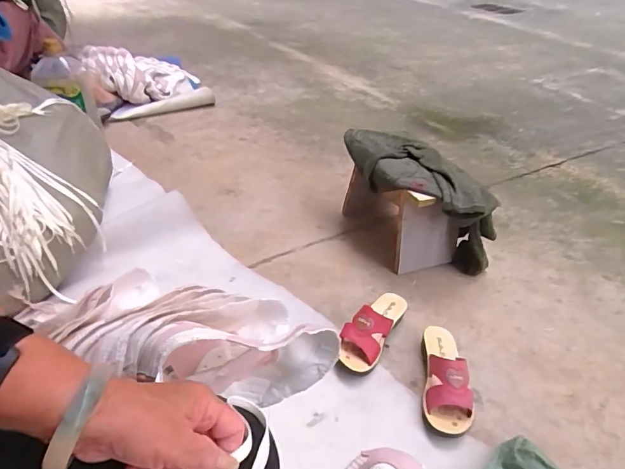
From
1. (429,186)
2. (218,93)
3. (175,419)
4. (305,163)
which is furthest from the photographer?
(218,93)

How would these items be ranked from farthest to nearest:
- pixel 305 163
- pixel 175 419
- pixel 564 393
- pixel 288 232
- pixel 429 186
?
pixel 305 163 > pixel 288 232 > pixel 429 186 > pixel 564 393 > pixel 175 419

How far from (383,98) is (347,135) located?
3.554ft

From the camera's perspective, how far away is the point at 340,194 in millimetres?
1340

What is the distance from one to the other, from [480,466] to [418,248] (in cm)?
48.7

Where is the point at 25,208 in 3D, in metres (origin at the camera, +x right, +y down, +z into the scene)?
(-0.567, -0.052, 0.868)

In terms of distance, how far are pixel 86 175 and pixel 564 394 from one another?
1.108m

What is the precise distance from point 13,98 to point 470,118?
5.804 ft

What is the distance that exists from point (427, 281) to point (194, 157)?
91.5 centimetres

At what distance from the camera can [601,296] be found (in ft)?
3.443

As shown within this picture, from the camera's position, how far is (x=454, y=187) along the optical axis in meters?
0.950

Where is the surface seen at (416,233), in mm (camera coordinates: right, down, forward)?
(244, -2, 1025)

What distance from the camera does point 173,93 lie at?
181.8 centimetres

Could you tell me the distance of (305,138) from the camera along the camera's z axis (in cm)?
175.6

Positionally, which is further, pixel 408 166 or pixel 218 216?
pixel 218 216

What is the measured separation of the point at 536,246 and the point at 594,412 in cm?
51.6

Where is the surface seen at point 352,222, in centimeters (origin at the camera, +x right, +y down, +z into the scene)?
(11.5, -3.4, 125.6)

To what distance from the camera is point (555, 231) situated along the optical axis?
1270mm

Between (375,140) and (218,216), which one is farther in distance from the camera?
(218,216)

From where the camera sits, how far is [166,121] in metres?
1.681

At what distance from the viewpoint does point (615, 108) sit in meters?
2.098

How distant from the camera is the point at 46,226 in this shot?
2.875 feet

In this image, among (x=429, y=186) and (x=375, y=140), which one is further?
(x=375, y=140)
